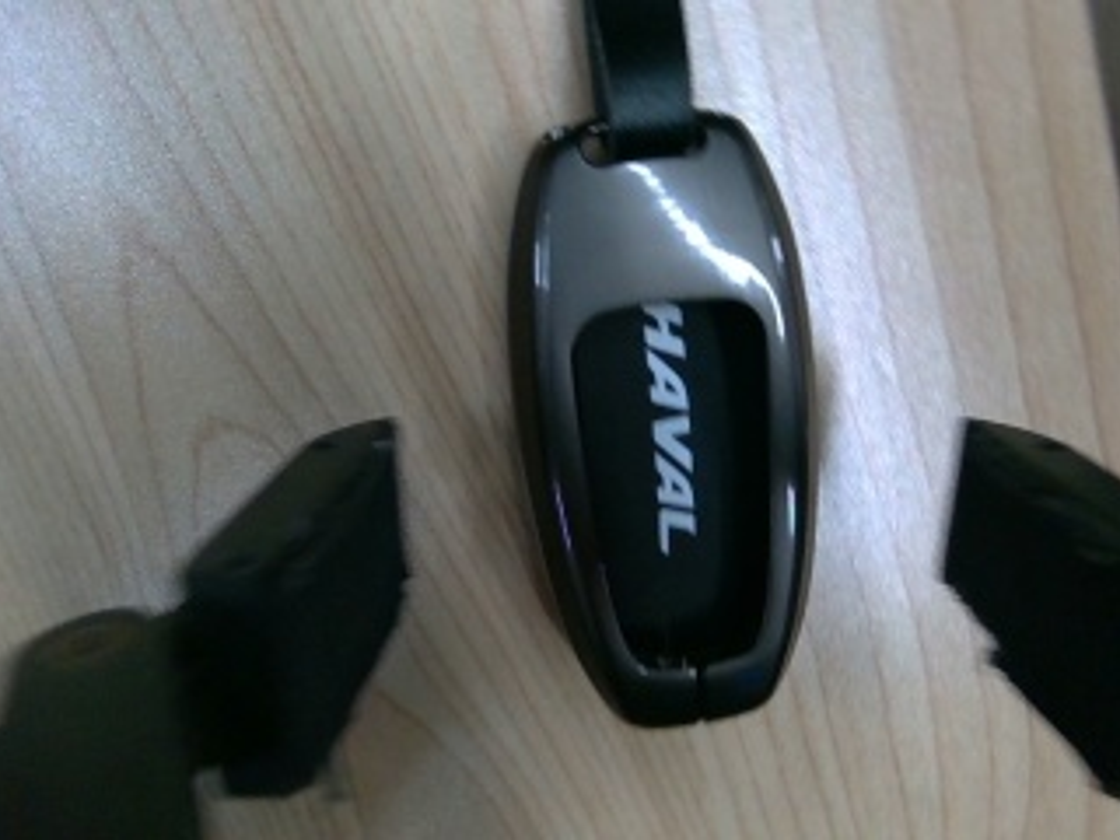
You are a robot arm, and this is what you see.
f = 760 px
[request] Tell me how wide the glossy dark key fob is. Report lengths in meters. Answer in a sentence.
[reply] A gripper closing on the glossy dark key fob needs an opening of about 0.041 metres.
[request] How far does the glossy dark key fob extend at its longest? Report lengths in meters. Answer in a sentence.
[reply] In real life, the glossy dark key fob is about 0.081 metres long.
